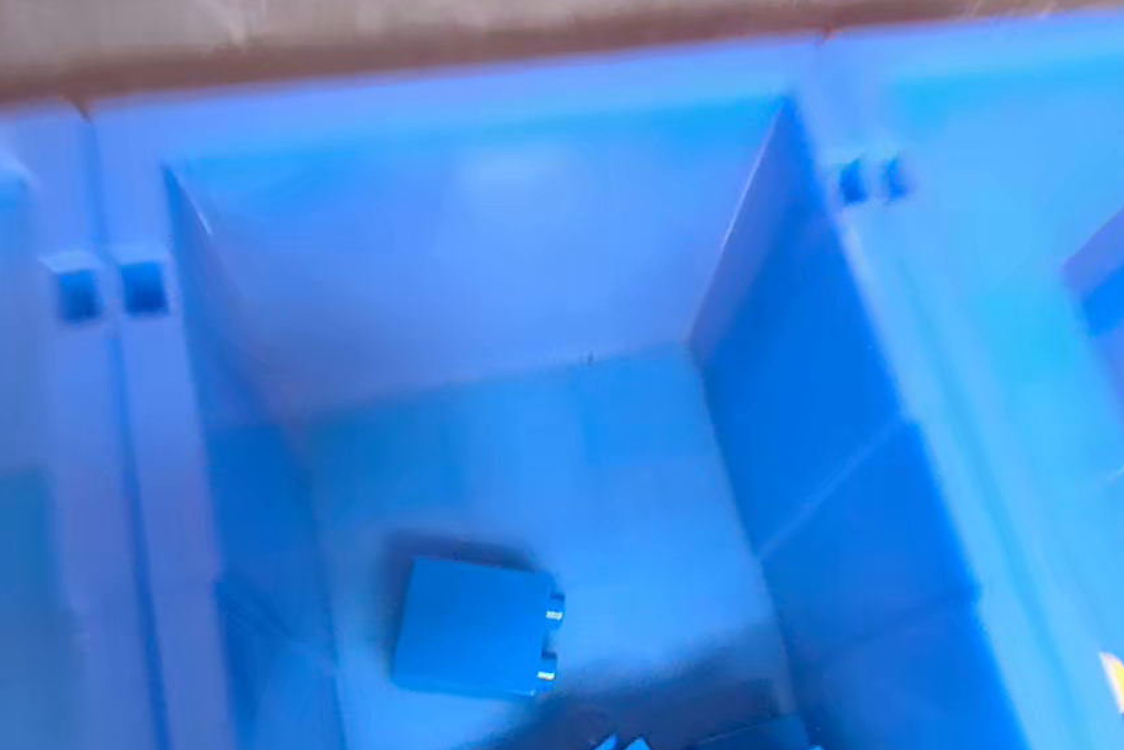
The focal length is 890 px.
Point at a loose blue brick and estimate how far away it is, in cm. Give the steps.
Location: (474, 627)
Edge pixels: (397, 620), (553, 639)
Size in pixels = sqrt((553 - 397)^2 + (639 - 620)^2) = 157 px
Physical size: about 4.2 cm
Depth = focal length * physical size / size in pixels = 890 * 4.2 / 157 = 23.8 cm
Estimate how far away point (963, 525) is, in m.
0.177
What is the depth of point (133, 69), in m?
0.293
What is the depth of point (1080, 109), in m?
0.248
